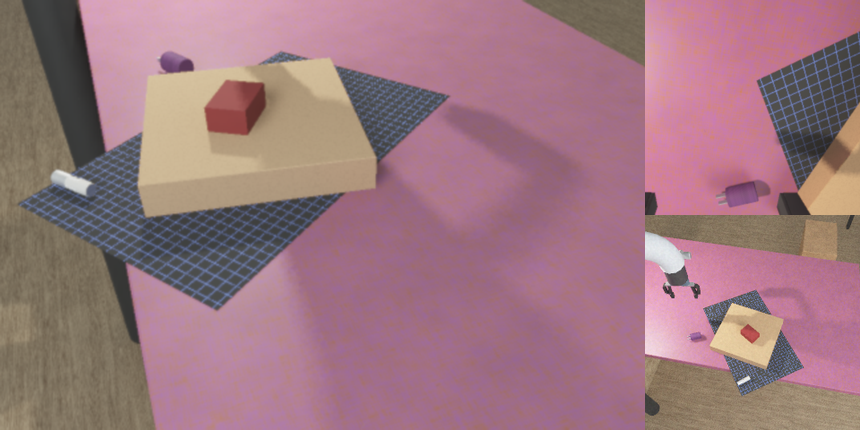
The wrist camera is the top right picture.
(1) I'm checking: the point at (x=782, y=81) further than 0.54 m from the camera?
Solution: No
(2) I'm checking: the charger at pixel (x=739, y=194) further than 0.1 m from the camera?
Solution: Yes
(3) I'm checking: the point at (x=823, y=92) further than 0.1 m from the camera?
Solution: Yes
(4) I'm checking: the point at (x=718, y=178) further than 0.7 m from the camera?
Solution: No
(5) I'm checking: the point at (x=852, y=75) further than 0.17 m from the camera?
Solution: Yes
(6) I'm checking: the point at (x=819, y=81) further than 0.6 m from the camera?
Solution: No
